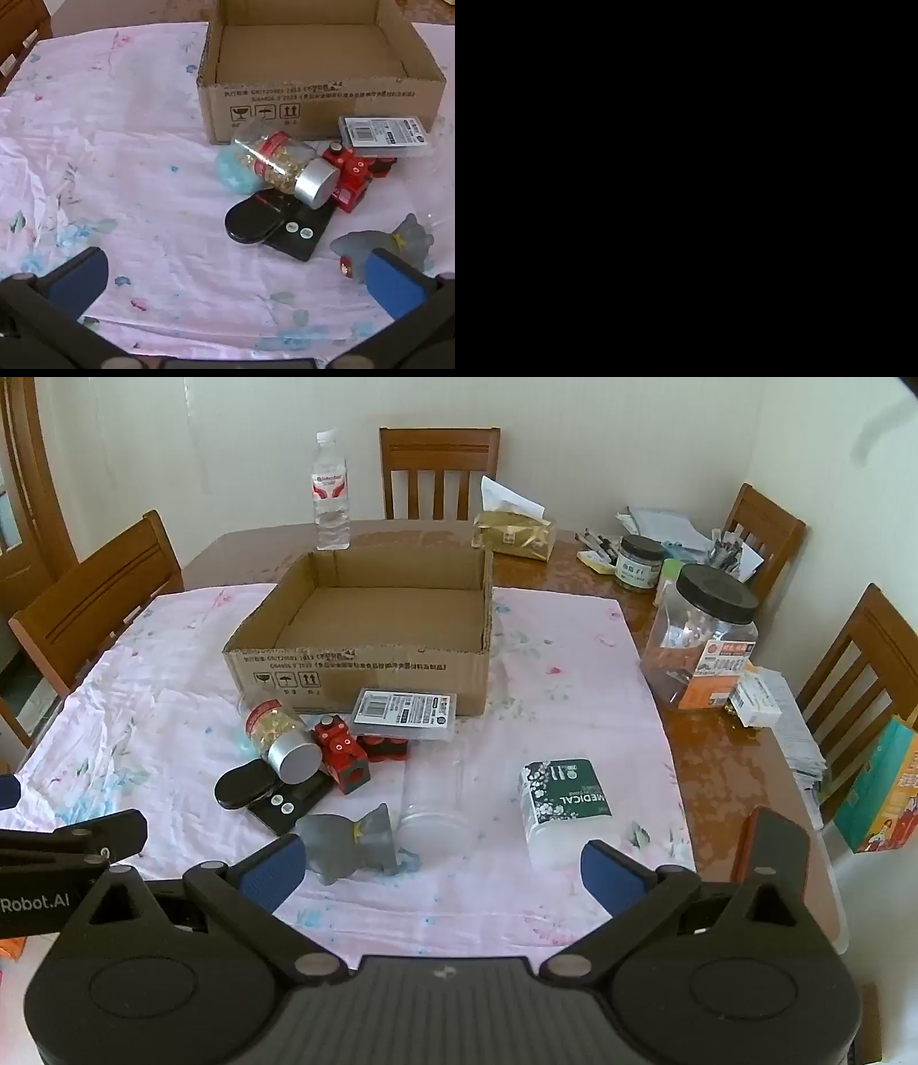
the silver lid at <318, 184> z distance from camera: 29.9 cm
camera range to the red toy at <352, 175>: 31.8 cm
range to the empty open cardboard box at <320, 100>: 36.3 cm
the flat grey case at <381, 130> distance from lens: 35.7 cm
